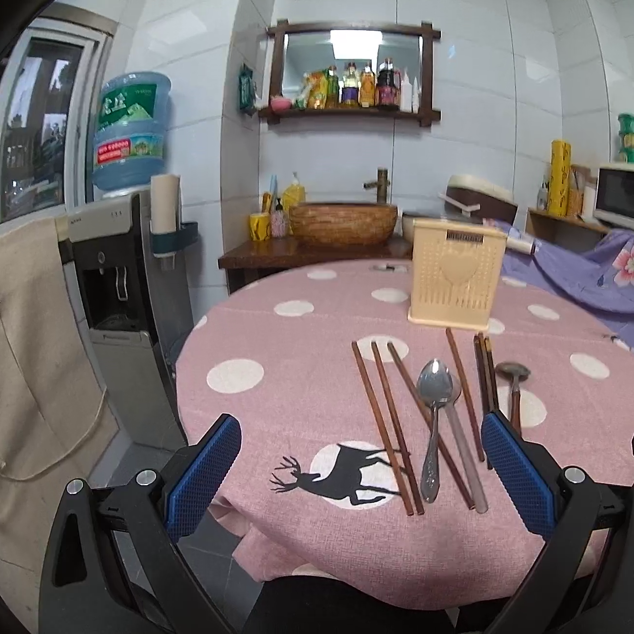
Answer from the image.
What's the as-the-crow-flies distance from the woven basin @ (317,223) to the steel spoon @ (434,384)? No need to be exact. I get 72 cm.
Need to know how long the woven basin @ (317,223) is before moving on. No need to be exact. around 34 cm
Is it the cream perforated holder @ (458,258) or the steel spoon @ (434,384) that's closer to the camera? the steel spoon
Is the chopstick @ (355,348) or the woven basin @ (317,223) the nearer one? The chopstick is the nearer one.
